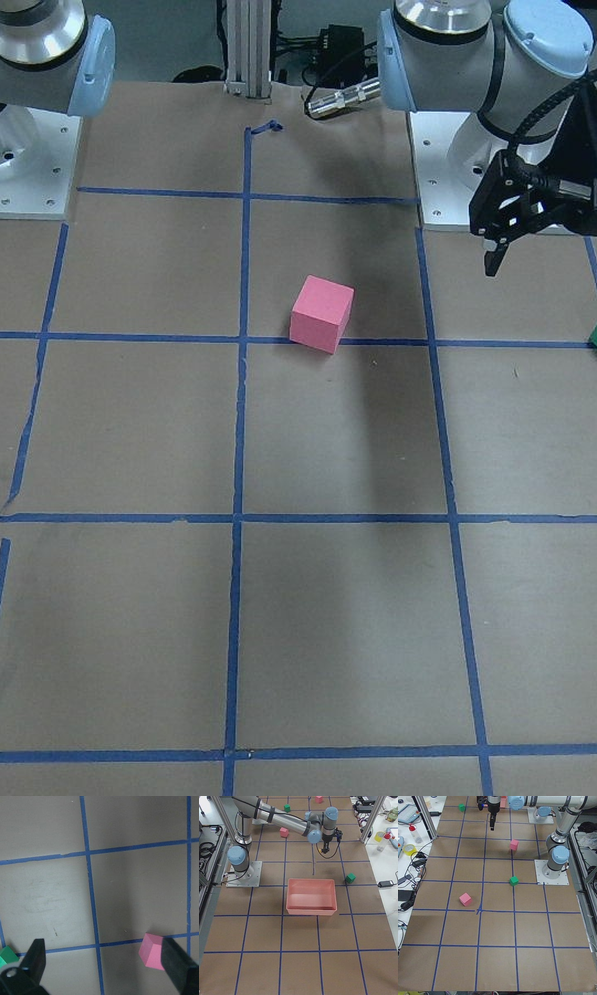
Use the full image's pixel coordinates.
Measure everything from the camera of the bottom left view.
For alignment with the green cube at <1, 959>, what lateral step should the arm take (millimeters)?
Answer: left 222 mm
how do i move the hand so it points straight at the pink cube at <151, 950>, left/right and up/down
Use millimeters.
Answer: right 126 mm and down 147 mm
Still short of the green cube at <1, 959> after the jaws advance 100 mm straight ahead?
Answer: yes
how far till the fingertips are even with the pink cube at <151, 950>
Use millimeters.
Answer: 264 mm
